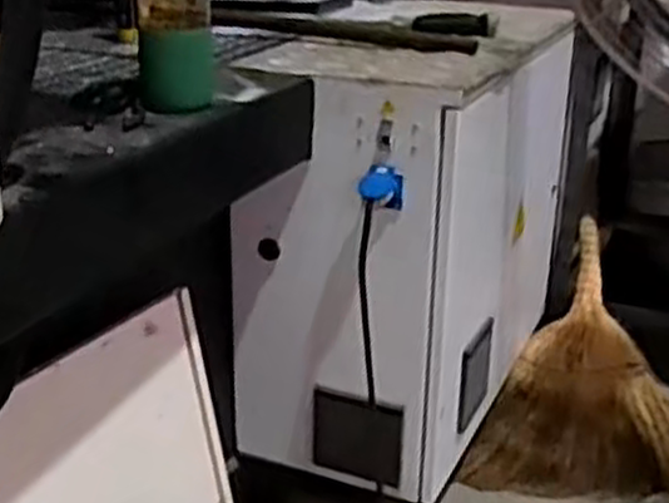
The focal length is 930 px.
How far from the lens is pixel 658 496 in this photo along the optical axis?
5.607 ft

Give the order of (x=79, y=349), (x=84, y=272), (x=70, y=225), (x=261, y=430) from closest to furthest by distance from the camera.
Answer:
(x=70, y=225) → (x=84, y=272) → (x=79, y=349) → (x=261, y=430)

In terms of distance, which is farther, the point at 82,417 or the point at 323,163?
the point at 323,163

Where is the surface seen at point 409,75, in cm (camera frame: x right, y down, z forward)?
(9.8, -23.4, 126.6)

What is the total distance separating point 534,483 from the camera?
1.78m

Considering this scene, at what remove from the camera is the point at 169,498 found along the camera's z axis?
1.21 metres

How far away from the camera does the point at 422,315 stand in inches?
51.66

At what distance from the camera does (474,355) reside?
1.48 metres

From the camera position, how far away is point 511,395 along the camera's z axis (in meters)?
1.83

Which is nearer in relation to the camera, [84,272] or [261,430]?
[84,272]

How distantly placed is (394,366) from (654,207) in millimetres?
1277

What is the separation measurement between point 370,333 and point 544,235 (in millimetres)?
721

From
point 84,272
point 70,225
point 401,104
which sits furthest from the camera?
point 401,104

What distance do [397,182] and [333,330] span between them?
0.26 meters

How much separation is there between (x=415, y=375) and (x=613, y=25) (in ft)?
4.17

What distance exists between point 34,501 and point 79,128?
1.361ft

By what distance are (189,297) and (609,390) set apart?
3.117 ft

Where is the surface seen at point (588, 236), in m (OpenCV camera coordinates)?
(0.532, -0.031, 2.030)

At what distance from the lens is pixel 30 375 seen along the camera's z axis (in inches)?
38.34

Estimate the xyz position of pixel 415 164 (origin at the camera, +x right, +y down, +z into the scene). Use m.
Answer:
(0.106, -0.115, 1.256)

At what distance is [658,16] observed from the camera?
2133 millimetres

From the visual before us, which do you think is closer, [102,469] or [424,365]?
[102,469]

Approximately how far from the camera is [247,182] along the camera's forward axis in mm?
1252
